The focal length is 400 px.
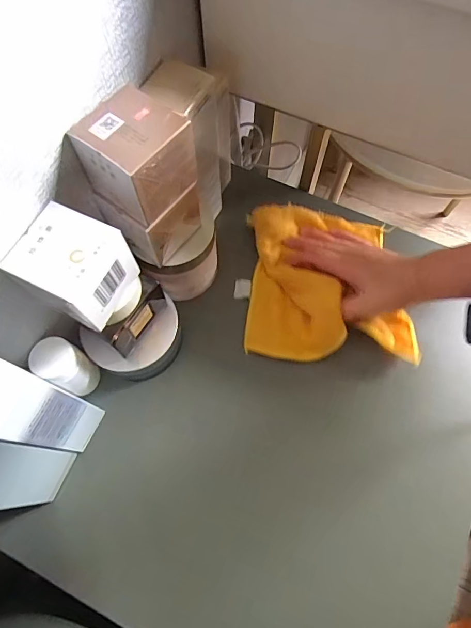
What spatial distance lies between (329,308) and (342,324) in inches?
0.83

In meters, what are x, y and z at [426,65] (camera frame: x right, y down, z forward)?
(0.146, -0.190, 0.307)

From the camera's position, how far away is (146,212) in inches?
11.81

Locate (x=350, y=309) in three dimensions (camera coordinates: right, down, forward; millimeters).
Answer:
(116, -4, 407)

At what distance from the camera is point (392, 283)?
15.33 inches

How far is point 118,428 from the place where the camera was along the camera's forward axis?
1.313ft

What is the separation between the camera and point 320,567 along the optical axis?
0.378 metres

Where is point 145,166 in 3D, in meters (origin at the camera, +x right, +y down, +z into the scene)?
(-0.060, -0.098, 0.266)

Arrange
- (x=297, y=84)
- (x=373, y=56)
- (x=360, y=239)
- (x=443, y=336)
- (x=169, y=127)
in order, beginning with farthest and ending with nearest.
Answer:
(x=360, y=239), (x=443, y=336), (x=297, y=84), (x=373, y=56), (x=169, y=127)

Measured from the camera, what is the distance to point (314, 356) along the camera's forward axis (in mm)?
411

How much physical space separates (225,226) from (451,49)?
27.1 centimetres

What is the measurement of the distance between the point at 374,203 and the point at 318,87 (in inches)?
30.33

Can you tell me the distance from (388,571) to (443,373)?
19.7 cm

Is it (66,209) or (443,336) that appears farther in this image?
(443,336)

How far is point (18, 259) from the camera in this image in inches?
10.67

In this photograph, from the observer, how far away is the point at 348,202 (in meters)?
1.082

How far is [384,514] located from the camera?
39.7cm

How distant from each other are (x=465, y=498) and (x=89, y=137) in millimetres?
453

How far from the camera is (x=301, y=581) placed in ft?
1.215

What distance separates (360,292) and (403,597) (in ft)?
0.930

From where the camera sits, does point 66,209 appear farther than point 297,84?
No

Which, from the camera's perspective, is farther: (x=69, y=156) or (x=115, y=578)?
(x=115, y=578)

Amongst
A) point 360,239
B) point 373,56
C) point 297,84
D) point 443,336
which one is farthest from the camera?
point 360,239
